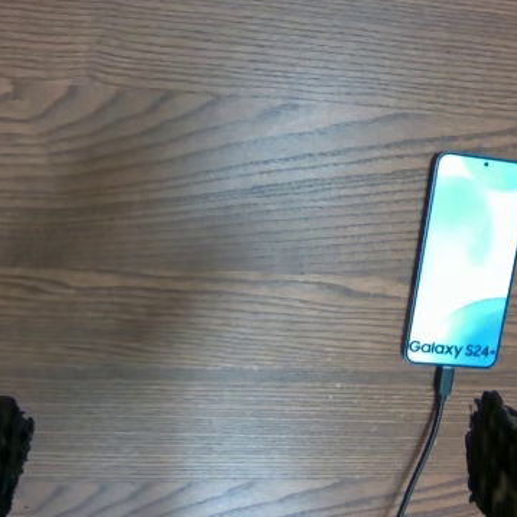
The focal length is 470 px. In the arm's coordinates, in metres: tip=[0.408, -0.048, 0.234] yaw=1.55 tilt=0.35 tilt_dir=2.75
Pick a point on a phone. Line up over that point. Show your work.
Phone: at (478, 185)
Going straight down, the gripper lands at: (207, 262)
Error right in the picture ≈ 0.194 m
Error up in the picture ≈ 0.056 m
Picture right, in the arm's axes = (cos(yaw), sin(yaw)) = (cos(1.55), sin(1.55)) = (0.021, 1.000)
Picture up, in the arm's axes = (-sin(yaw), cos(yaw)) = (-1.000, 0.021)
Move = error right × picture right + error up × picture up = 0.194 × (0.021, 1.000) + 0.056 × (-1.000, 0.021) = (-0.052, 0.195) m
New position = tip + move = (0.408, -0.048) + (-0.052, 0.195) = (0.356, 0.147) m
Distance to move = √((-0.052)² + 0.195²) = 0.202 m
Already lined up (within 0.02 m)? 0.202 ≥ 0.02, so no
